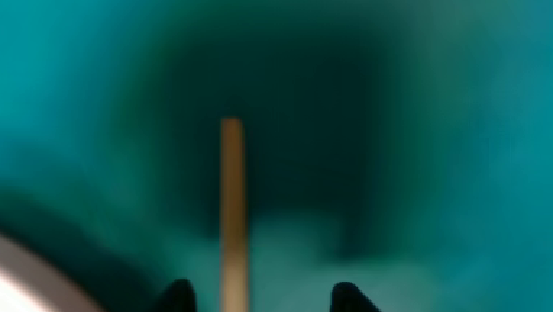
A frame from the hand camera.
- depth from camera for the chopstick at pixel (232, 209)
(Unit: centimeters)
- The camera is 10.6 cm from the chopstick at pixel (232, 209).
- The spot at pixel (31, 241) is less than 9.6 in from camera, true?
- yes
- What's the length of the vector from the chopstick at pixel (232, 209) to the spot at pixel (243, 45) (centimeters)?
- Around 3.6 cm.
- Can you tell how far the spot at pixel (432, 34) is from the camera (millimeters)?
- The depth is 95 mm.
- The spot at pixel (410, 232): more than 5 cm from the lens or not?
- yes
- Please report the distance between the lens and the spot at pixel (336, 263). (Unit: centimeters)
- The spot at pixel (336, 263) sits about 10.9 cm away.
